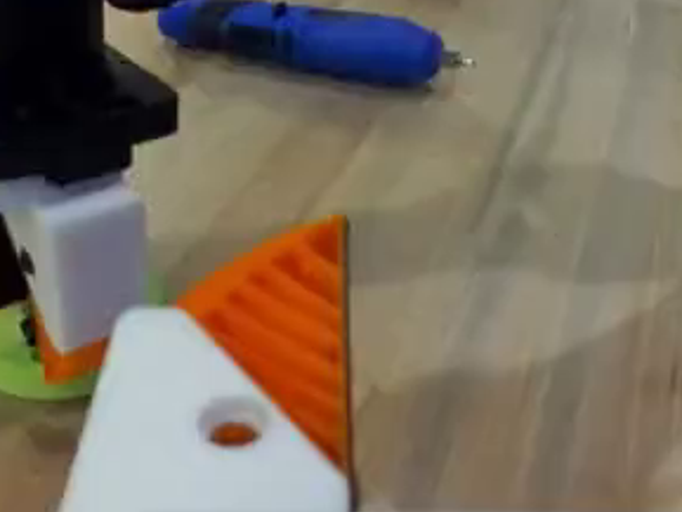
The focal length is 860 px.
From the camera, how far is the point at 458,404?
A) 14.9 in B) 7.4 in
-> A
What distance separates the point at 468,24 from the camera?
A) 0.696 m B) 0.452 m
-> A
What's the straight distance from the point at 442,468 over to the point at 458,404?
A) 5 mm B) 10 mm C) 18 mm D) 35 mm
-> D
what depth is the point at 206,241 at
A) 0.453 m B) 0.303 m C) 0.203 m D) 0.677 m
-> A
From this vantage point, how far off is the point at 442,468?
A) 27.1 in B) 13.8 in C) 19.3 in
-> B
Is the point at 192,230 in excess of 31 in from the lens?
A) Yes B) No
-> B
